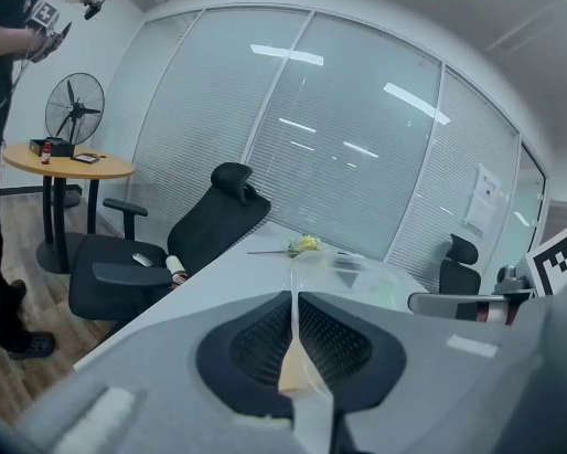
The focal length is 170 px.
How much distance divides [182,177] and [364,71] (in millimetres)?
1438

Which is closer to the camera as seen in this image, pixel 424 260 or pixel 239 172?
pixel 239 172

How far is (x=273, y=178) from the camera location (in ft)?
3.19

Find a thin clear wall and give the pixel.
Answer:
(293, 291)

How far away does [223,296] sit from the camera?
32.5 cm

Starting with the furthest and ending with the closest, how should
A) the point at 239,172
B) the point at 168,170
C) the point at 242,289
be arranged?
the point at 168,170, the point at 239,172, the point at 242,289

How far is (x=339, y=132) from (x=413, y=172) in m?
0.54

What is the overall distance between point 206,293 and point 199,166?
0.98m

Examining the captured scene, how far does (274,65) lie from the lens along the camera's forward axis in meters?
0.81

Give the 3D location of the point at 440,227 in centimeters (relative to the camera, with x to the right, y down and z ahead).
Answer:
(107.1, 2.2, 87.6)

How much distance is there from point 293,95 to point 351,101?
1.174ft

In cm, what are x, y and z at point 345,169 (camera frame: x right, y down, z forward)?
(36.6, -33.5, 90.1)

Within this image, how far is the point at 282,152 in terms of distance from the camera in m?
0.93

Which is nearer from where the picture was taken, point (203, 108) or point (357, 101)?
point (357, 101)

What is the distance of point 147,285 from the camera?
1.257 feet

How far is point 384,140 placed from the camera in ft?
2.72

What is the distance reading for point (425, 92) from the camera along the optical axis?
0.70m

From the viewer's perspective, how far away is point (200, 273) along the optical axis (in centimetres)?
36.2
